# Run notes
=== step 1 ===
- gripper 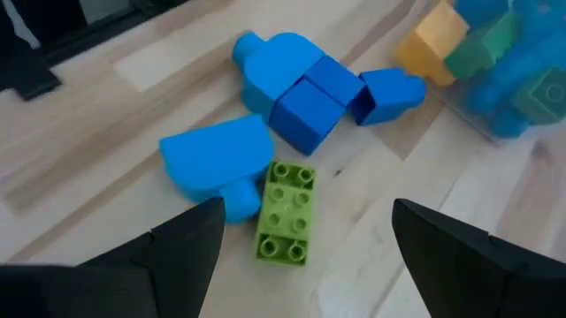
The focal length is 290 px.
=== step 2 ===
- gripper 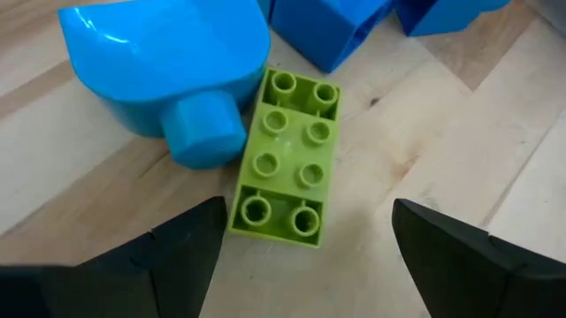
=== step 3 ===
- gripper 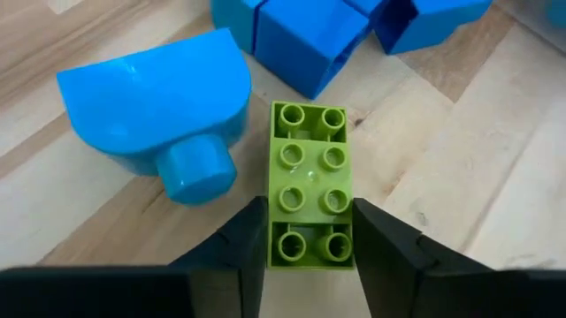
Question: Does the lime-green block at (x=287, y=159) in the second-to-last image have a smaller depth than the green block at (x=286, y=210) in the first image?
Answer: yes

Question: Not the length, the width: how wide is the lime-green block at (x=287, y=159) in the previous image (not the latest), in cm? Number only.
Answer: 3.1

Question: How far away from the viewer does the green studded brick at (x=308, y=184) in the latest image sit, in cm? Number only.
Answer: 10.3

